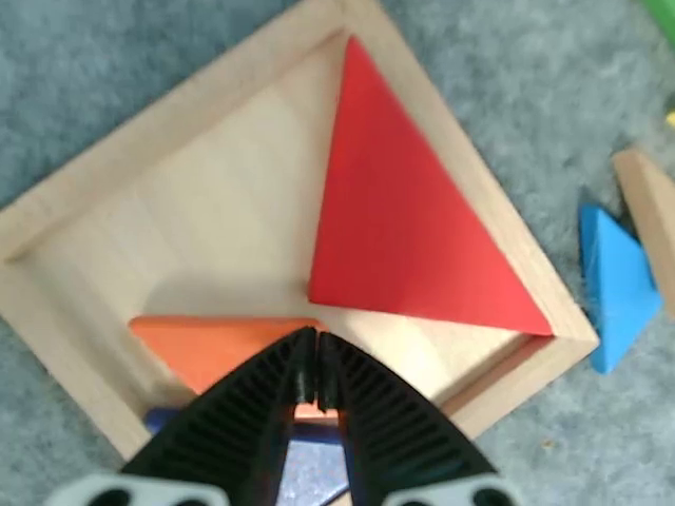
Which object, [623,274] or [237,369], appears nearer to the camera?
[237,369]

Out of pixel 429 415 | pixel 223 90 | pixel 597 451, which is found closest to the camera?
pixel 429 415

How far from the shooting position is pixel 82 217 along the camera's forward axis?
120mm

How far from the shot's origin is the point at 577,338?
0.436 ft

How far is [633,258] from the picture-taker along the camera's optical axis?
0.133 m

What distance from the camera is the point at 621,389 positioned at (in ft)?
0.479

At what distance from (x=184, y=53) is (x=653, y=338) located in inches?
6.19

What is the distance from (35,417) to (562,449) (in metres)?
0.151

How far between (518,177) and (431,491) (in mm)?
92

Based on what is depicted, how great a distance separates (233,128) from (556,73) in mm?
90

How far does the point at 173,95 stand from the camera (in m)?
0.115

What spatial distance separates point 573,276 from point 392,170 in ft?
0.211

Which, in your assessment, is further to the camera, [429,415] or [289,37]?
[289,37]

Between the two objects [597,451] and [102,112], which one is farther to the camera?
[597,451]

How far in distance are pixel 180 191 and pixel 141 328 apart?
0.117 feet

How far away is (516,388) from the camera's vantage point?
0.133 m

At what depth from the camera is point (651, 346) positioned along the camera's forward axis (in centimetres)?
14.6

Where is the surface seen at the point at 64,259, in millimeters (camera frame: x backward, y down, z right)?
(-122, 2, -73)

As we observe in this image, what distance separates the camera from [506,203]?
126mm

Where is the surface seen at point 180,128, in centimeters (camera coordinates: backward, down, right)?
(-11.6, -3.1, -4.1)

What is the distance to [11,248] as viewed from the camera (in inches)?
4.47

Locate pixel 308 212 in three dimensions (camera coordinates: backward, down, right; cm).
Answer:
(-12.8, -1.1, -1.1)

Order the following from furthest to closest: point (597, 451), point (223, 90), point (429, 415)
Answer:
point (597, 451)
point (223, 90)
point (429, 415)
